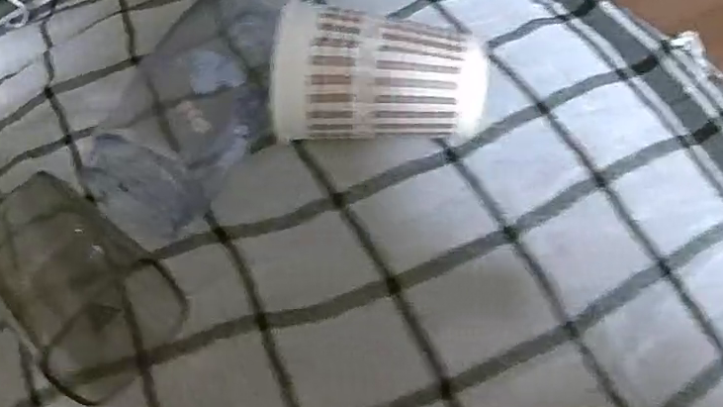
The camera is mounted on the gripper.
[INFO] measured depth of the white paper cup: 0.260 metres
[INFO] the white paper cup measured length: 0.096 metres
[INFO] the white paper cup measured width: 0.055 metres
